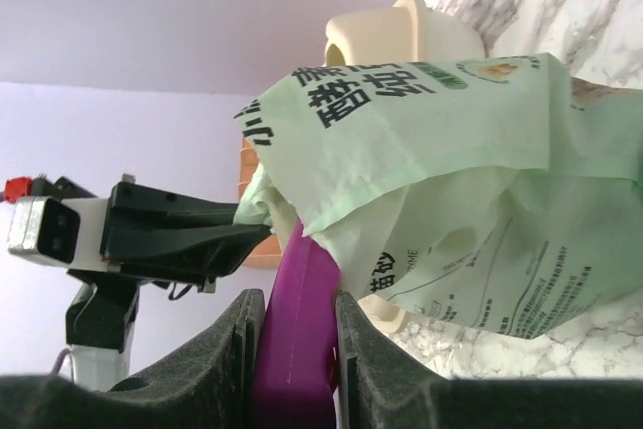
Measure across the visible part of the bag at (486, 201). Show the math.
Physical span ≈ 13.5 cm
Edges: (486, 60), (486, 329)
Span in the image = 329 - 60 = 269 px
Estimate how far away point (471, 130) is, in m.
0.168
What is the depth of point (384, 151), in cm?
16.2
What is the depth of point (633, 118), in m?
0.203
